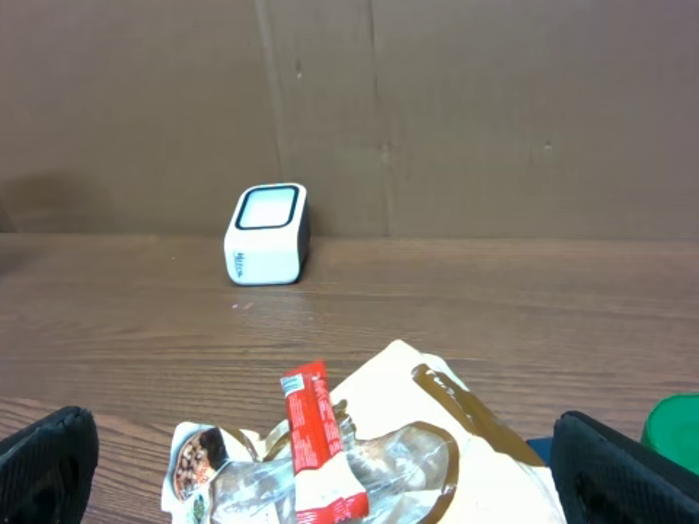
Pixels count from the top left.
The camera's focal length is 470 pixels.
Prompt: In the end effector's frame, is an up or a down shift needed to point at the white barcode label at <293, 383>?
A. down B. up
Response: A. down

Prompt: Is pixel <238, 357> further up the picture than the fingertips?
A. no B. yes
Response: B. yes

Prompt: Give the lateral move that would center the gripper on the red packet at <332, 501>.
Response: Right by 2 millimetres

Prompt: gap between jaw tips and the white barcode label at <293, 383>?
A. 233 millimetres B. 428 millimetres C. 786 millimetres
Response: A. 233 millimetres

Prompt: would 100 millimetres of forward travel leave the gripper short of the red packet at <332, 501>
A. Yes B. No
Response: B. No

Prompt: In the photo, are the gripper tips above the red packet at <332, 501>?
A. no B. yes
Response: B. yes

